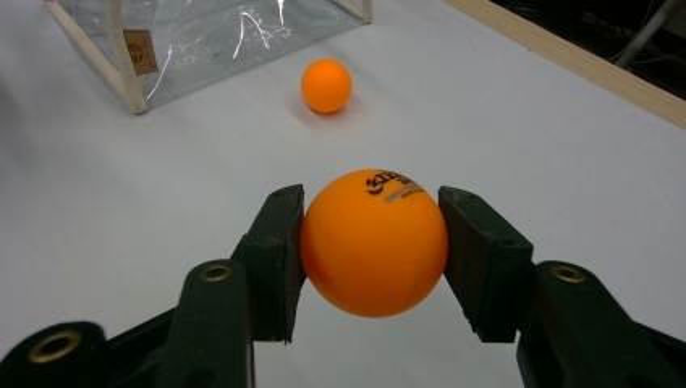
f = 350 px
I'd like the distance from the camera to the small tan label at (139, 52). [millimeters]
The camera is 256 millimeters from the small tan label at (139, 52).
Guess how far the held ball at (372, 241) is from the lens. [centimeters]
6.8 centimeters, roughly.
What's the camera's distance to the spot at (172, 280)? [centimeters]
Depth: 19.6 centimeters.
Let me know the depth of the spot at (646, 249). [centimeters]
About 22.9 centimeters.
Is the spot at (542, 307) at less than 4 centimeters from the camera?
No.
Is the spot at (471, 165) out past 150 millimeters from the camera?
Yes.
